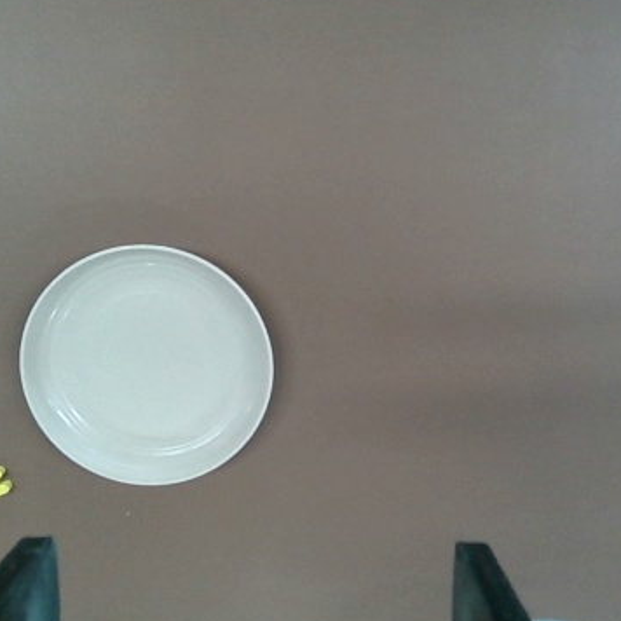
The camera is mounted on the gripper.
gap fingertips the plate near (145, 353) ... 16 inches
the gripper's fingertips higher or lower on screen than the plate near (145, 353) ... lower
